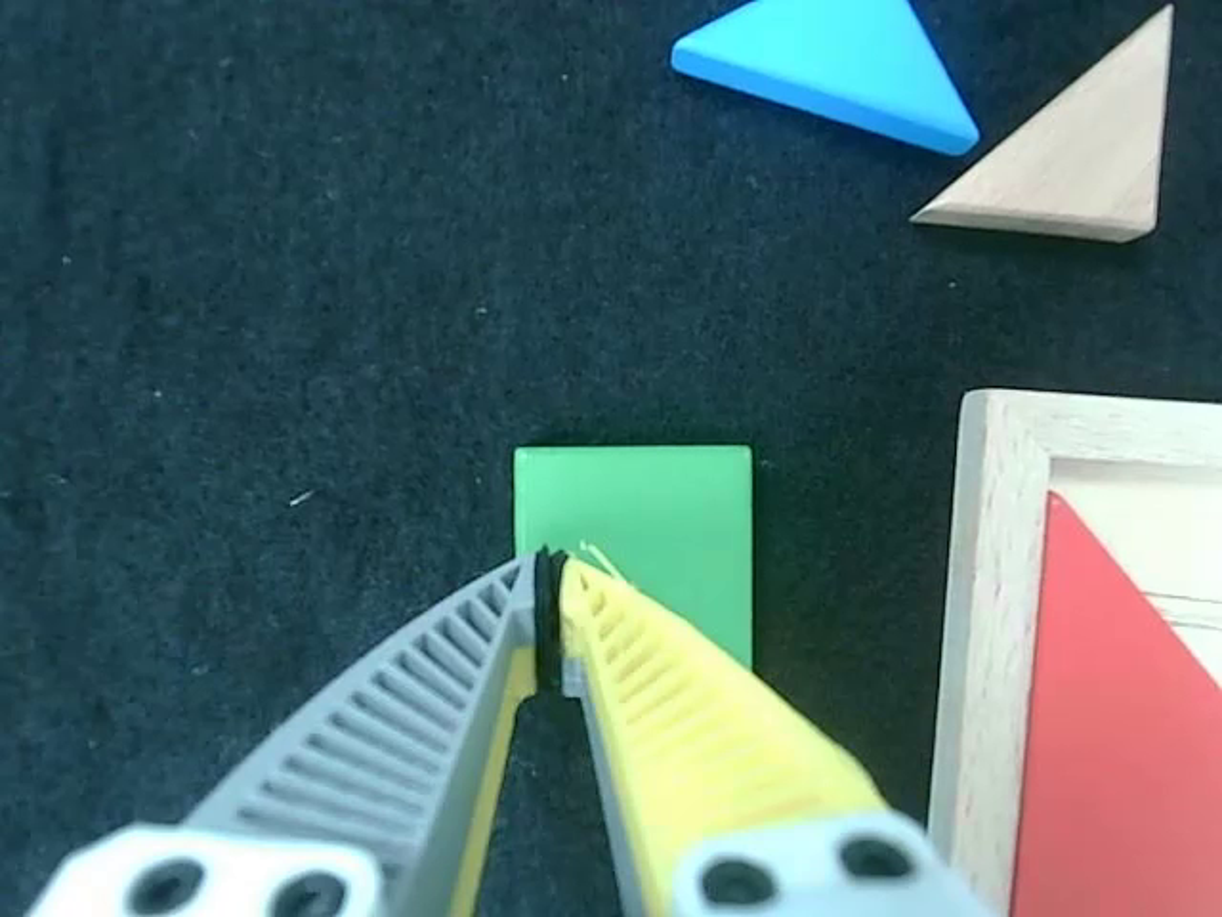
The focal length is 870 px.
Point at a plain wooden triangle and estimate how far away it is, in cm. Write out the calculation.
Position in the image: (1075, 172)
Opposite edges: (1041, 112), (1142, 234)
Size in the image = √((1142 − 1041)² + (234 − 112)²) = 158 px
Real size ≈ 2.3 cm
Depth = focal length × real size ÷ size in the image = 870 × 2.3 ÷ 158 = 12.7 cm
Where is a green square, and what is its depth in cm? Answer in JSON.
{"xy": [663, 511], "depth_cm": 12.7}
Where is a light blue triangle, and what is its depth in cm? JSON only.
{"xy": [854, 62], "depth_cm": 12.7}
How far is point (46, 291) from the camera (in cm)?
13.1
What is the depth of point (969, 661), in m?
0.13
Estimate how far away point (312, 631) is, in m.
0.13
